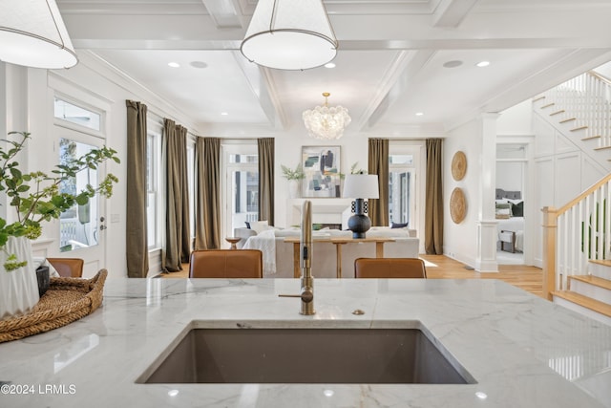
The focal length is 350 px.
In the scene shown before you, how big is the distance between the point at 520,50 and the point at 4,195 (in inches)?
192

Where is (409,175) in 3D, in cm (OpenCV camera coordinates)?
(229, -63, 776)

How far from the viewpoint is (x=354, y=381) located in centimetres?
101

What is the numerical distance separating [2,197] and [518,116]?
725cm

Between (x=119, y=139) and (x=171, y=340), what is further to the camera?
(x=119, y=139)

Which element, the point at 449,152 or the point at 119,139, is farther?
the point at 449,152

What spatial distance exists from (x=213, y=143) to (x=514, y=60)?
18.4 ft

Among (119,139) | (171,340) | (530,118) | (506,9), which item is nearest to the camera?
(171,340)

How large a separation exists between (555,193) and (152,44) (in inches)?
243

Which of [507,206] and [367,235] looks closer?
[367,235]

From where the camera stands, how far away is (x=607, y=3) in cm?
279

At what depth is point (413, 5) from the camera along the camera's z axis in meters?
2.82

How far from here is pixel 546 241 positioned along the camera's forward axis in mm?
4055

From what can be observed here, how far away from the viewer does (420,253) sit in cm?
754

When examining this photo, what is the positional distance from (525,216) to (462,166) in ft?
4.52

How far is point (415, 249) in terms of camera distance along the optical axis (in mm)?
4645

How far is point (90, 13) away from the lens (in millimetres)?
2875

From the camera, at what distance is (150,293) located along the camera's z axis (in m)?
1.32

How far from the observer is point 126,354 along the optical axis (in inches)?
31.1

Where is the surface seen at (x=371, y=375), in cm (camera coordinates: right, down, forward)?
(19, 50, 102)

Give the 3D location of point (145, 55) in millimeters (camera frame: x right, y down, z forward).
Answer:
(-1732, -1603, 3799)

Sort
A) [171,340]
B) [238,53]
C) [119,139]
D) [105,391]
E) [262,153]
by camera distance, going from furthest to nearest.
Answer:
[262,153] > [119,139] > [238,53] > [171,340] > [105,391]

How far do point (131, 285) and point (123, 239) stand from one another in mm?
3328
